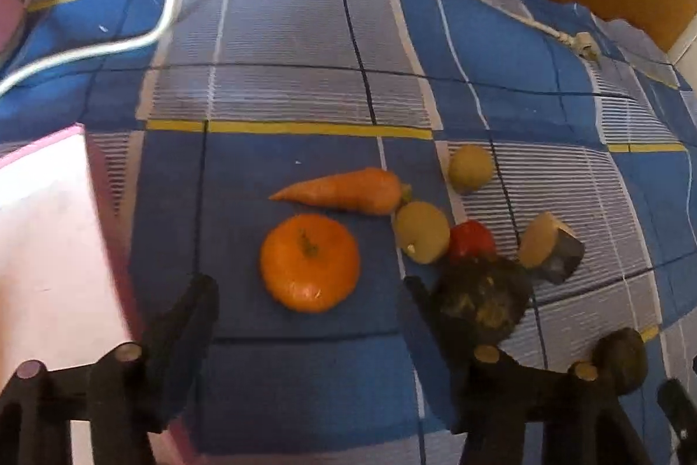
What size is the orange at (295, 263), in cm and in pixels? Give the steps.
Actual size ~ 3.8 cm
Edges: (259, 263), (360, 263)
Size in the image = 360 - 259 = 101 px
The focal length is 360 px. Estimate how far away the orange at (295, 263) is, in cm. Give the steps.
Depth = focal length * actual size / size in the image = 360 * 3.8 / 101 = 13.5 cm
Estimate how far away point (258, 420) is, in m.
0.121
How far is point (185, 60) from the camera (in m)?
0.206
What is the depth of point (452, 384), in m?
0.065
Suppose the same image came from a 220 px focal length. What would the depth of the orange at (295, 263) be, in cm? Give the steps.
Depth = focal length * actual size / size in the image = 220 * 3.8 / 101 = 8.3 cm
